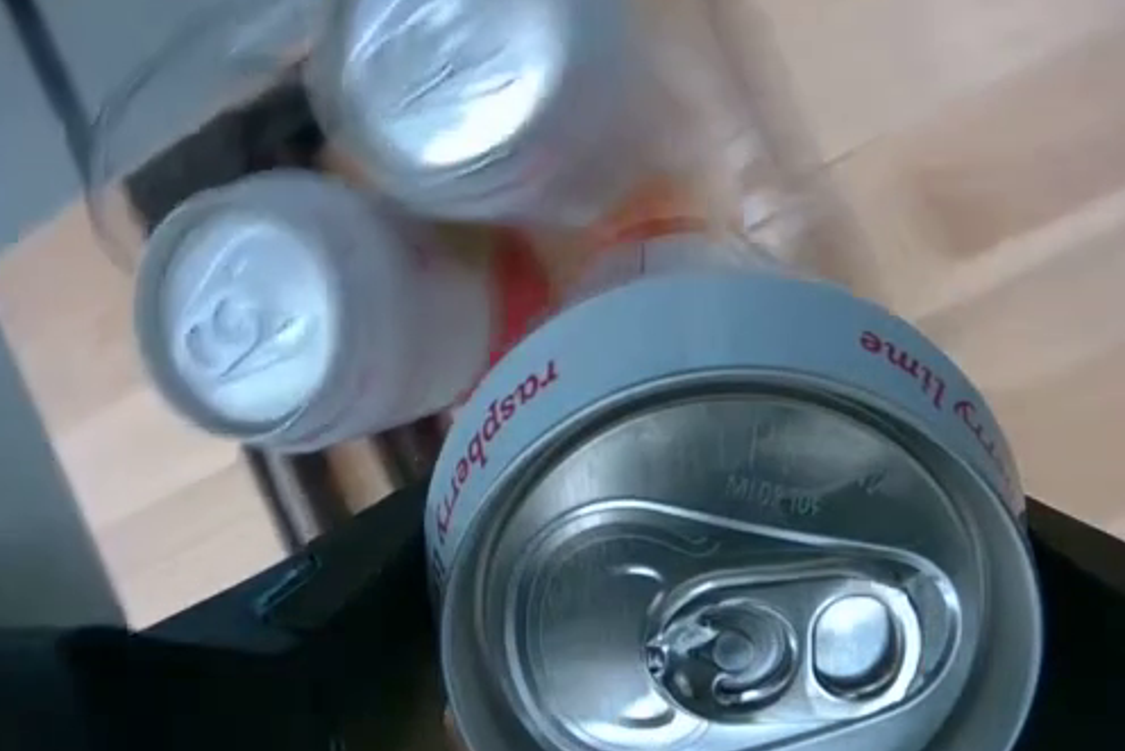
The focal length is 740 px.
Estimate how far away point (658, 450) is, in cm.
6.8
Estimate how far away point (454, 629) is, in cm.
7.2
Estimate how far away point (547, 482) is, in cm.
6.9
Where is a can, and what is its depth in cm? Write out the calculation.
Location: (731, 547)
Opposite edges: (427, 503), (1024, 503)
Apparent size = 1024 - 427 = 597 px
Actual size ≈ 5.9 cm
Distance = focal length × actual size / apparent size = 740 × 5.9 / 597 = 7.3 cm
